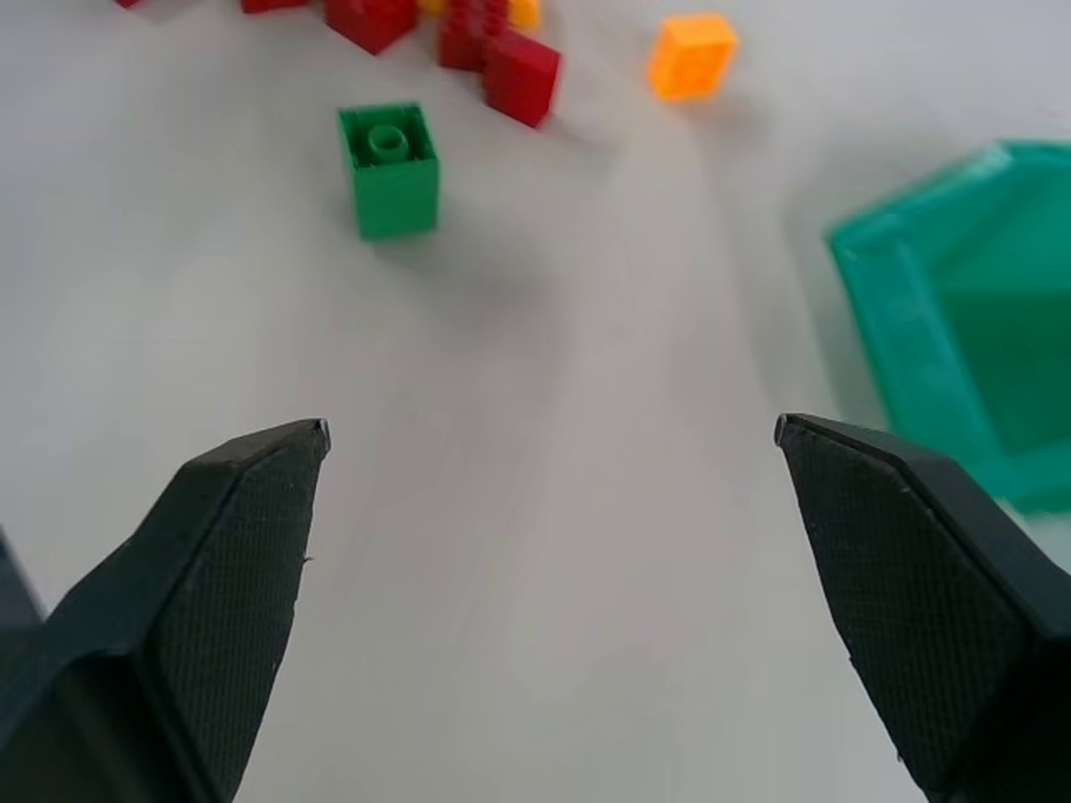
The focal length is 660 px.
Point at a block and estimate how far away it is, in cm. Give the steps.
Pixel: (387, 166)
Edge pixels: (383, 106), (404, 236)
Span in the image = sqrt((404 - 383)^2 + (236 - 106)^2) = 132 px
Physical span ≈ 4.8 cm
Distance = focal length * physical span / span in the image = 660 * 4.8 / 132 = 24.0 cm
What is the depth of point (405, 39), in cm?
31.7
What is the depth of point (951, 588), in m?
0.064
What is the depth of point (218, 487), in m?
0.072
